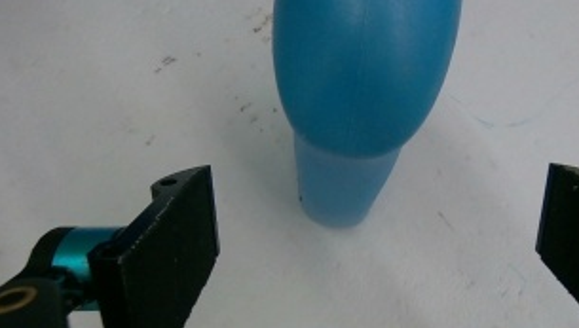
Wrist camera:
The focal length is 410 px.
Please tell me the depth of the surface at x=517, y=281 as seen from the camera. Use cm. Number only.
23.5
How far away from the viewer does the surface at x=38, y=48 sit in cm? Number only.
30.5
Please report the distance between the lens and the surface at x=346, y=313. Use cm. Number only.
23.7
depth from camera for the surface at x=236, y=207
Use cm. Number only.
26.0
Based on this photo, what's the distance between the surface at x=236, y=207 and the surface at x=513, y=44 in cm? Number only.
22.6
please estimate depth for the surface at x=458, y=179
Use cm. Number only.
25.6
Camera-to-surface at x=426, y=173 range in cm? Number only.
25.8
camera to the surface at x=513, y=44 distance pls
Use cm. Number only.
28.2
